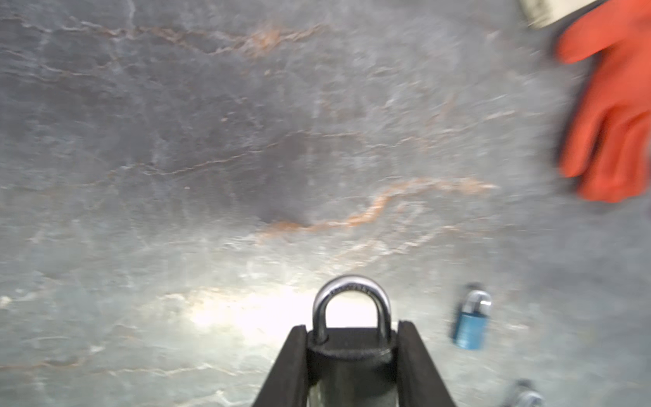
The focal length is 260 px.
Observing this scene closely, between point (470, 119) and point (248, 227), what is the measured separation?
167mm

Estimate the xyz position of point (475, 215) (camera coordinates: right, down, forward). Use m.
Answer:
(0.116, 0.008, 0.192)

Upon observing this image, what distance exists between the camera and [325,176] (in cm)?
16.3

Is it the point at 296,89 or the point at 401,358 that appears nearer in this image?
the point at 401,358

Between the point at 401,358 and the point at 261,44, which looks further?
the point at 261,44

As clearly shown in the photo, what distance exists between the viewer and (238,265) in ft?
0.524

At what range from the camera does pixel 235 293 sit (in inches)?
6.36

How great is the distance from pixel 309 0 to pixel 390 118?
8.0cm

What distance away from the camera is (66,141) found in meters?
0.134

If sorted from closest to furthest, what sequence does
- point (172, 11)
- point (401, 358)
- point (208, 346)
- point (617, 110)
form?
point (401, 358) < point (172, 11) < point (208, 346) < point (617, 110)

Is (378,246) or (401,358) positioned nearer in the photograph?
(401,358)

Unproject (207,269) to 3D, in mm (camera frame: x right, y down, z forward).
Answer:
(-66, 34, 156)

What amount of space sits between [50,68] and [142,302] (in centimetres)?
11.4

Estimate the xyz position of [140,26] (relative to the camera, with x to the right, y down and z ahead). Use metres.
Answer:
(-0.091, -0.082, 0.134)

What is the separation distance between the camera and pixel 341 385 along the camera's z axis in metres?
0.084

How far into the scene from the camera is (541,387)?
23.4 cm

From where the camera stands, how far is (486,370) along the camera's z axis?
0.215m

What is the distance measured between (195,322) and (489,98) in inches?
9.42

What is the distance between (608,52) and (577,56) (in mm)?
37

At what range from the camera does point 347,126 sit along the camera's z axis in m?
0.162

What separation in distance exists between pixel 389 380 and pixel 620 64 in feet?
0.927

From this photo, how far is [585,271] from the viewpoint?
0.747 ft

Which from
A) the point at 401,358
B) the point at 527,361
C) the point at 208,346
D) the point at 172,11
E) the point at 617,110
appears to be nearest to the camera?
the point at 401,358
